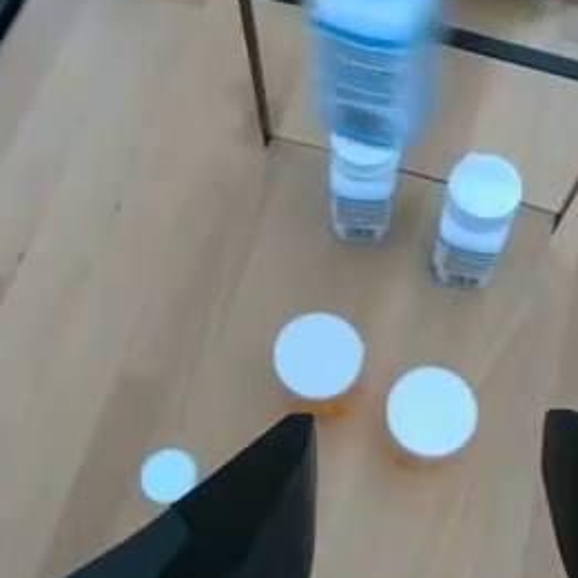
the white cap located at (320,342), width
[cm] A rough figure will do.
4 centimetres

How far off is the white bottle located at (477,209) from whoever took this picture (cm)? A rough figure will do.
37 centimetres

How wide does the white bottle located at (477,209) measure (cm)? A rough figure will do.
4 centimetres

